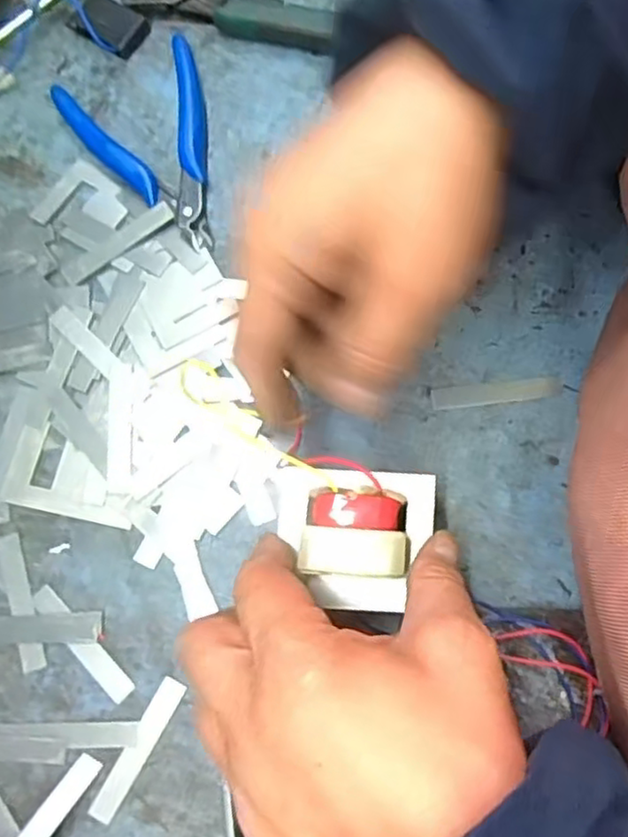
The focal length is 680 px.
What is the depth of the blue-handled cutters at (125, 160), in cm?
37.1
